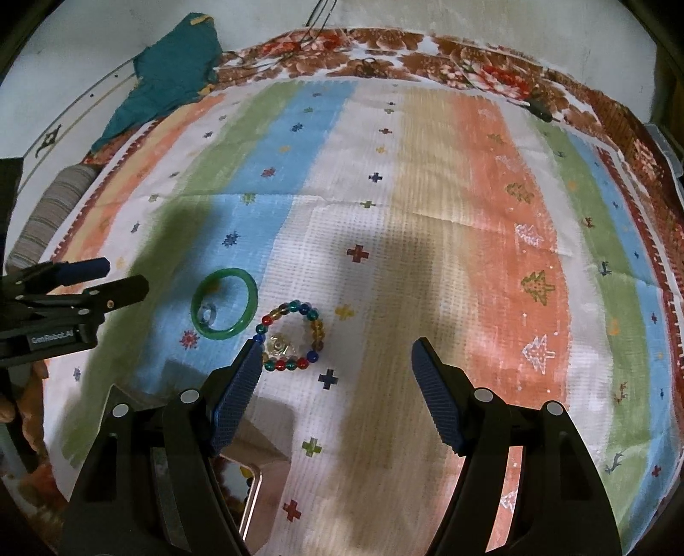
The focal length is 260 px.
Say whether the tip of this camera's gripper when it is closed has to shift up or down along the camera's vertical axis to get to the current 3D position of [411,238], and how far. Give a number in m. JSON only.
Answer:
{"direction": "up", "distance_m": 0.077}

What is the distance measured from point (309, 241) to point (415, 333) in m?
0.132

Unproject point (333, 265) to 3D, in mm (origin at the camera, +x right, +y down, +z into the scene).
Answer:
(-7, -13, 240)

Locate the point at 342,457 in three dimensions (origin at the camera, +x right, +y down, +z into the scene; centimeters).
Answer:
(0.1, 13.1, 16.2)

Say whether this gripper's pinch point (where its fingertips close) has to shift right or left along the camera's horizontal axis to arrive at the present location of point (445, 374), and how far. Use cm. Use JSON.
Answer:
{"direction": "right", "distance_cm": 3.7}

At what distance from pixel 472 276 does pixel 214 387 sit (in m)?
0.223

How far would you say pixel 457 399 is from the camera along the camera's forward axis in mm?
74

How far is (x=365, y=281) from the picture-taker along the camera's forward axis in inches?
9.07

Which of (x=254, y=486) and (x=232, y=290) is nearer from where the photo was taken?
(x=254, y=486)

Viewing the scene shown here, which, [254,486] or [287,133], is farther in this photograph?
[287,133]

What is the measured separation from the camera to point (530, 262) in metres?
0.224

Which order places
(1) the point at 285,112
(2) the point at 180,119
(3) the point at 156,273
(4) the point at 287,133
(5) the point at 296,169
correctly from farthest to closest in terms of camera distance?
(2) the point at 180,119
(1) the point at 285,112
(4) the point at 287,133
(5) the point at 296,169
(3) the point at 156,273

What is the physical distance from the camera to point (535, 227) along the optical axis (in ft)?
0.801

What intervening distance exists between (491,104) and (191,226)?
1.962 ft

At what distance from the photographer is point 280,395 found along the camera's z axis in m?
0.191

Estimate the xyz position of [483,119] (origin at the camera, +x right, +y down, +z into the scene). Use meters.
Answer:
(0.260, -0.293, 0.363)

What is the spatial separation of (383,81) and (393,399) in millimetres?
595

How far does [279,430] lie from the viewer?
0.583 feet

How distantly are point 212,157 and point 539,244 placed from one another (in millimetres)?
477

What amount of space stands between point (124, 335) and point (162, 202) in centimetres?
20.5

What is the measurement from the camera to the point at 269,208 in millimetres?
284

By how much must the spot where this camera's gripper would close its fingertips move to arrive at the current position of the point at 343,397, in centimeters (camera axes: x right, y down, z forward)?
(0.0, 5.2, 5.7)

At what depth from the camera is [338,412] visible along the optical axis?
7.10 inches

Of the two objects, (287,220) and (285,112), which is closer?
(287,220)

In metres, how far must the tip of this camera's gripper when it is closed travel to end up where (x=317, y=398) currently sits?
0.082

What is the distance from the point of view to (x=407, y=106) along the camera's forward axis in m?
0.384

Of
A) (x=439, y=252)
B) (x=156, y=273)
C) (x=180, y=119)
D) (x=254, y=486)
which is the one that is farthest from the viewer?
(x=180, y=119)
